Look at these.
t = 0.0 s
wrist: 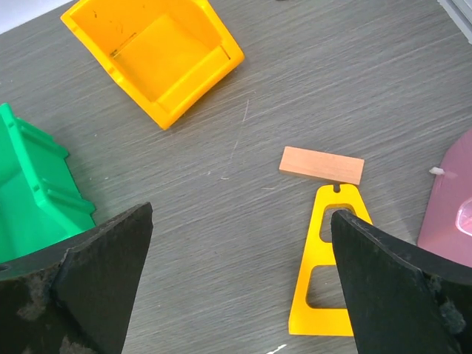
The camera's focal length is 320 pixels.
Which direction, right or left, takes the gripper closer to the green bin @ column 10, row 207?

left

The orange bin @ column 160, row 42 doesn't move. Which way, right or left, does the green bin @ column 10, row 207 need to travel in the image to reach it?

right

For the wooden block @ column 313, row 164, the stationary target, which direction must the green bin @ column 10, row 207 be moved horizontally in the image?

right

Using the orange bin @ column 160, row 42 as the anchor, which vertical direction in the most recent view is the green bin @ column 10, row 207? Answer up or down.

down

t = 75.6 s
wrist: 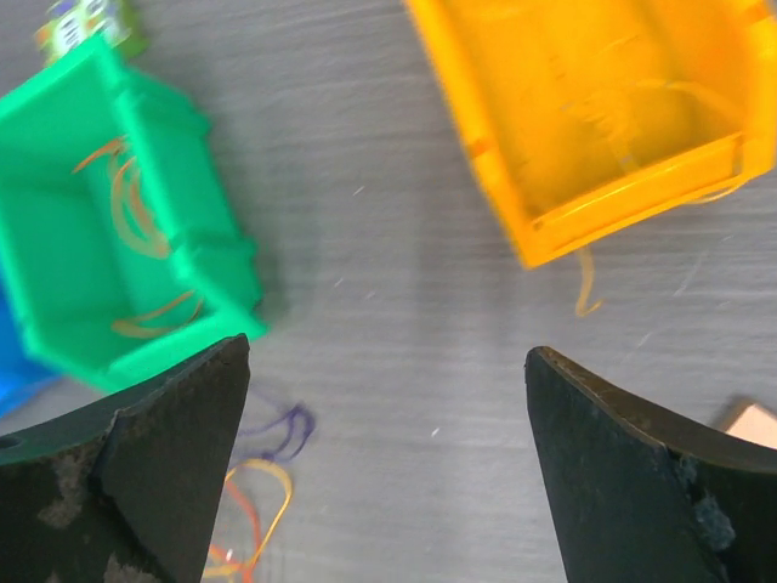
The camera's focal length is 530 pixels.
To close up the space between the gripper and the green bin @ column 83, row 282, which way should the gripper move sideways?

left

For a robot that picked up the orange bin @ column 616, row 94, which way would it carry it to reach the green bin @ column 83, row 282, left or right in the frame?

left

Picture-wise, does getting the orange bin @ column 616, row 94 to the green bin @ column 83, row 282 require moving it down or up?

down

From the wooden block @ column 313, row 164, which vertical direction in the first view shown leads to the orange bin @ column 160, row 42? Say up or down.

up

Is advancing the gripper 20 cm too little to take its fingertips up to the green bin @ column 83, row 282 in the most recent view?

no

